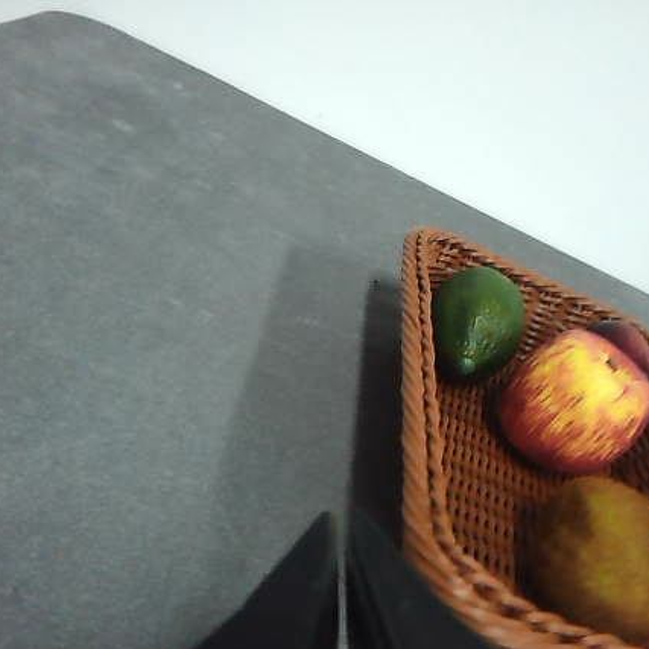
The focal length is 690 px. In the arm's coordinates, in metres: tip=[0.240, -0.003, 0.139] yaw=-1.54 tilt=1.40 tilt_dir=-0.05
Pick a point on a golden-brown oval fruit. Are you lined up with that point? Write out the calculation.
Golden-brown oval fruit: at (601, 558)
Where the gripper would land if it went straight down: below the picture
Error right in the picture ≈ 0.137 m
Error up in the picture ≈ 0.101 m
Picture right, in the arm's axes = (cos(yaw), sin(yaw)) = (cos(-1.54), sin(-1.54)) = (0.031, -1.000)
Picture up, in the arm's axes = (-sin(yaw), cos(yaw)) = (1.000, 0.031)
Move = error right × picture right + error up × picture up = 0.137 × (0.031, -1.000) + 0.101 × (1.000, 0.031) = (0.105, -0.134) m
Target = tip + move = (0.240, -0.003) + (0.105, -0.134) = (0.345, -0.137) m
Distance to move = √(0.105² + (-0.134)²) = 0.170 m
Lined up (within 0.02 m)? 0.170 ≥ 0.02, so no
